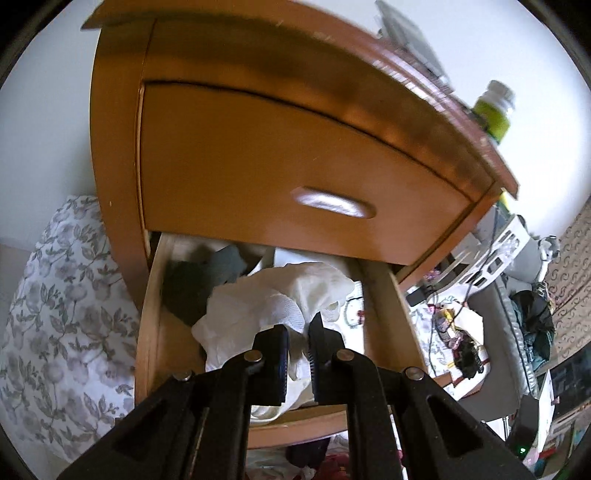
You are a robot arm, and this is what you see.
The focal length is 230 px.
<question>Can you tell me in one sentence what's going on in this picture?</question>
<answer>A black gripper holds a white cloth over an open drawer in a brown wooden cabinet, with patterned fabric on the left and a cluttered area on the right.</answer>
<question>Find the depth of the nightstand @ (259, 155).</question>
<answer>about 0.167 m</answer>
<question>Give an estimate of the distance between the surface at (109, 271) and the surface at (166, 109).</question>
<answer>about 0.457 m</answer>
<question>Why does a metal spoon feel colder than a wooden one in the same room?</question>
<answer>Metal conducts heat away from your hand faster than wood does.</answer>
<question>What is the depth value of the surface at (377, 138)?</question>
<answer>about 0.165 m</answer>
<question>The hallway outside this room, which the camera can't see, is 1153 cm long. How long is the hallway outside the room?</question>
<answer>1153 cm</answer>
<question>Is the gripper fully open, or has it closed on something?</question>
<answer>It is closed on a piece of white cloth.</answer>
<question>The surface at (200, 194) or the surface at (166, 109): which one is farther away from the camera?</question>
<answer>the surface at (200, 194)</answer>
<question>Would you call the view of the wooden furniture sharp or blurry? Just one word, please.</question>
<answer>Sharp</answer>
